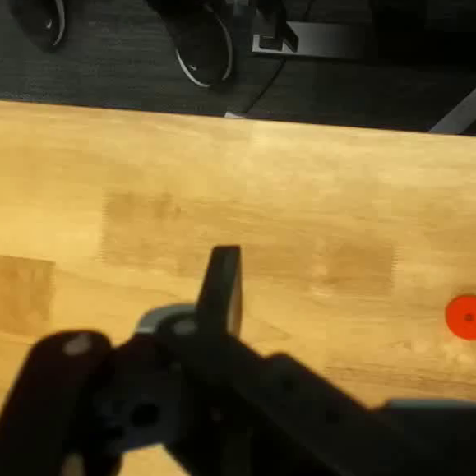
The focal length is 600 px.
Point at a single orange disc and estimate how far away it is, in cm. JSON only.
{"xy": [469, 318], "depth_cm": 49.9}
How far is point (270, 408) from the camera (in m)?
0.086
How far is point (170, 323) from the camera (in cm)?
11.6
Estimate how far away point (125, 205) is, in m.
0.558
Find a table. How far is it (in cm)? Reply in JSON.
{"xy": [293, 164], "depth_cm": 52.4}
